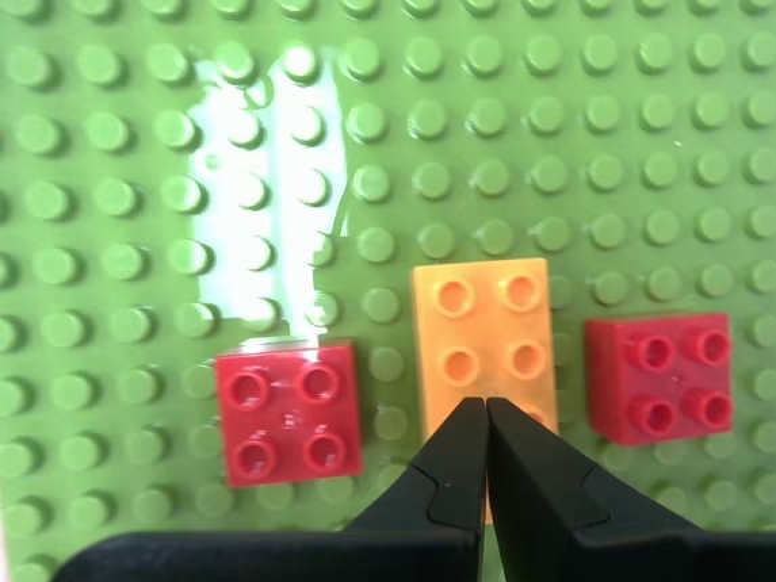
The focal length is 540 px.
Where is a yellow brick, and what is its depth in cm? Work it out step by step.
Position in the image: (481, 332)
Opposite edges: (418, 353), (552, 344)
Size in pixels = √((552 − 418)² + (353 − 344)²) = 134 px
Real size ≈ 3.3 cm
Depth = focal length × real size / size in pixels = 540 × 3.3 / 134 = 13.3 cm
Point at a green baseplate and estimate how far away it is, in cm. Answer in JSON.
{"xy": [137, 203], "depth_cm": 14.3}
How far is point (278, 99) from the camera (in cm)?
14.4
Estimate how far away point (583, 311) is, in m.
0.158
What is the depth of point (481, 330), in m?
0.131
